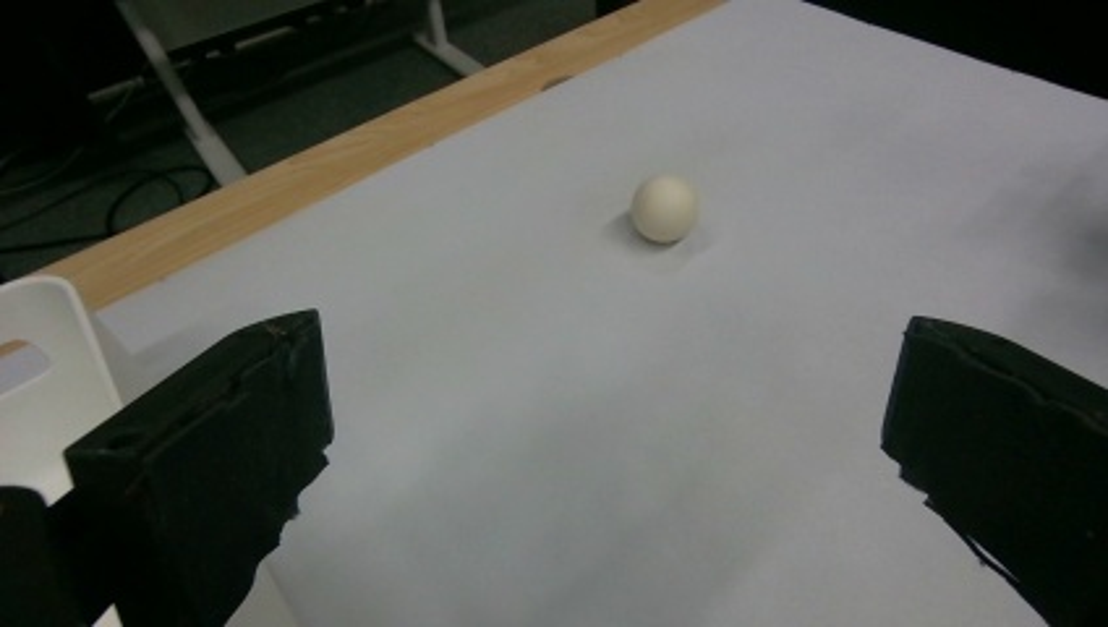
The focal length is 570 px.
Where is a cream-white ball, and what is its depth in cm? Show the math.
Location: (667, 202)
Edges: (663, 176), (663, 241)
Size in pixels = 241 - 176 = 65 px
True size ~ 3.8 cm
Distance = focal length * true size / size in pixels = 570 * 3.8 / 65 = 33.3 cm
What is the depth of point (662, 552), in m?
0.234
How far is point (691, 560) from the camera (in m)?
0.232
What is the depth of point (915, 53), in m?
0.491
